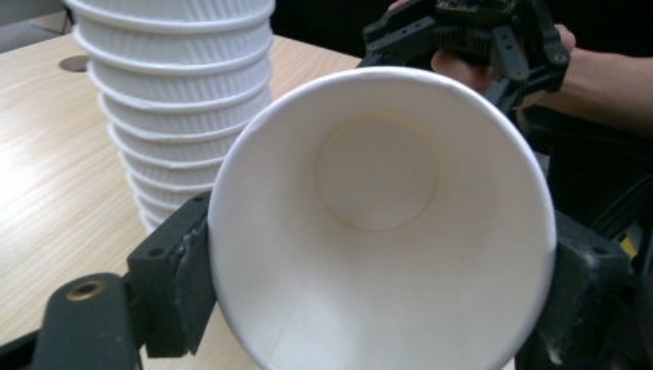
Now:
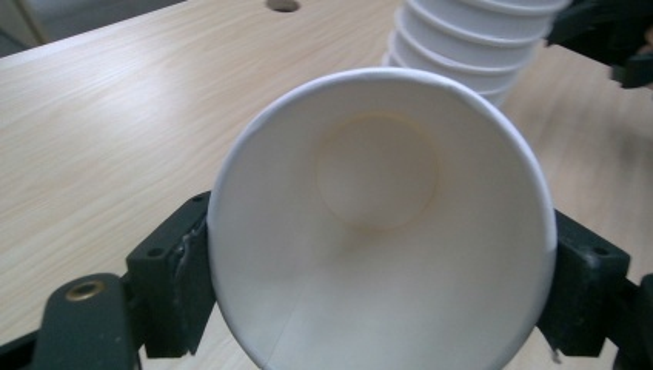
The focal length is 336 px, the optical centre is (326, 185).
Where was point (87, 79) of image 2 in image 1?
out of view
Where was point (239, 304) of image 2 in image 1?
moved
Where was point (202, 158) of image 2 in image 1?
out of view
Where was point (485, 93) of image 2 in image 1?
[225, 131]
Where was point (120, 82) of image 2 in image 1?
out of view
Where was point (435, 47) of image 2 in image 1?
[125, 87]
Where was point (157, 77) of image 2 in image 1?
out of view
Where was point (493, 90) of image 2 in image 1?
[234, 126]
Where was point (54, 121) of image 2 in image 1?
out of view
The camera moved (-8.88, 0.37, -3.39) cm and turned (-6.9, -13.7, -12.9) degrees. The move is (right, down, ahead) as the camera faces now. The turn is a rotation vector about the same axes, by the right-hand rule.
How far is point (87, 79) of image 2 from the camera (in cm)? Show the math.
Same point in image 1: out of view, so can't triangulate
Depth by eye: about 33.2 cm
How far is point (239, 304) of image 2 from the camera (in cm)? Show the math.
Same point in image 1: it moved, so can't triangulate
Depth by eye: about 8.0 cm
